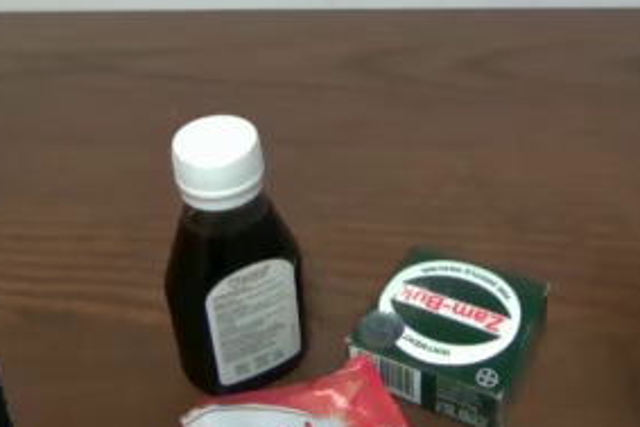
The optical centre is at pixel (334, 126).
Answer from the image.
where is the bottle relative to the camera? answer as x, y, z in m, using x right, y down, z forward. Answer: (-0.037, 0.052, 0.257)
